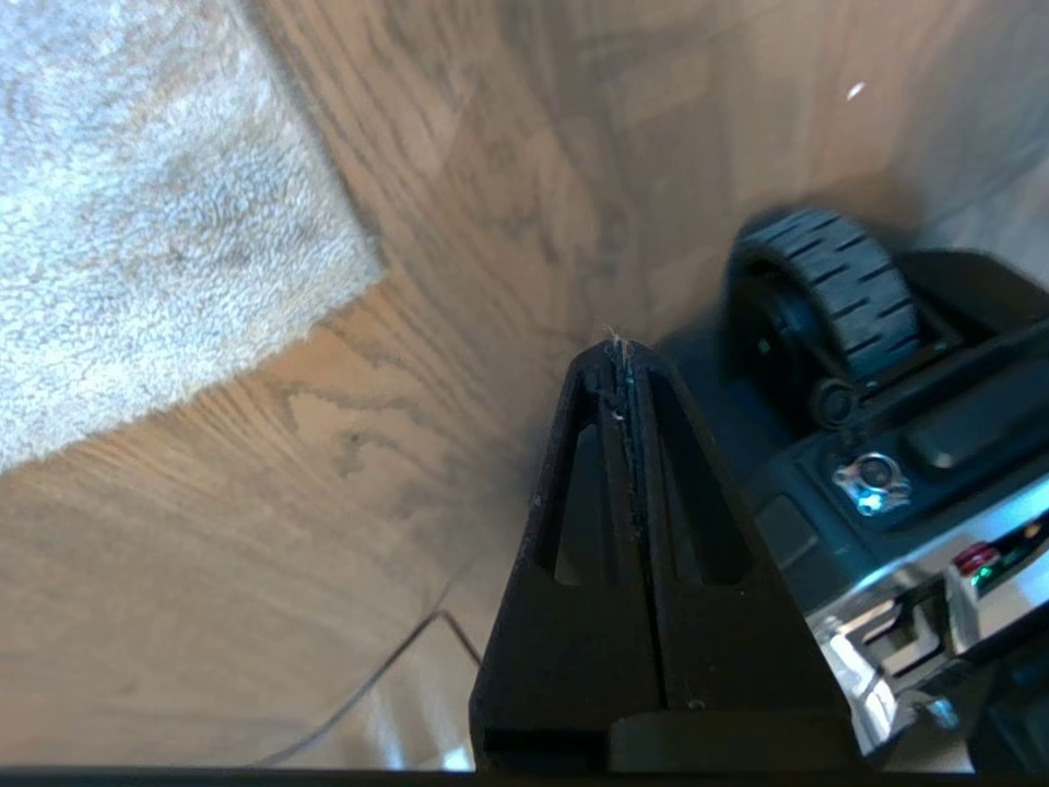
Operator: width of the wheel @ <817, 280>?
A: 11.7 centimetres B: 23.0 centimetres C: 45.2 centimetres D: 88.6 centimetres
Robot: A: 11.7 centimetres
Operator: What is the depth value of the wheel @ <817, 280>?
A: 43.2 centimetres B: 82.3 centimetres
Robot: A: 43.2 centimetres
